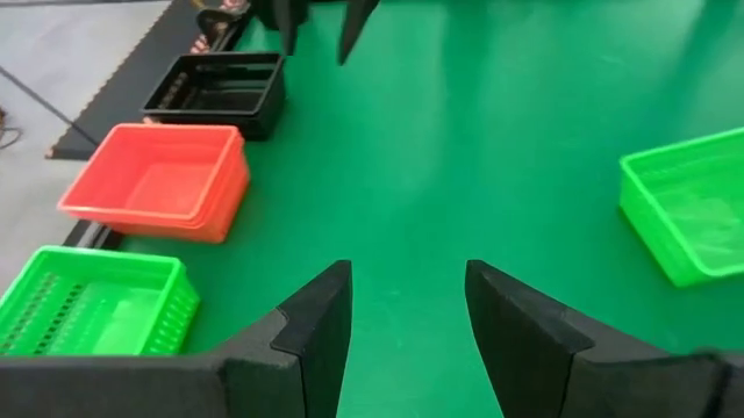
Compared with the spot now at the image centre, does the green basket at column 94, row 301 slip out of the picture later or earlier when the camera turns left? Later.
If each half of the frame held a separate inventory, which half's inventory, right or left, would be missing the green basket at column 94, row 301? Right.
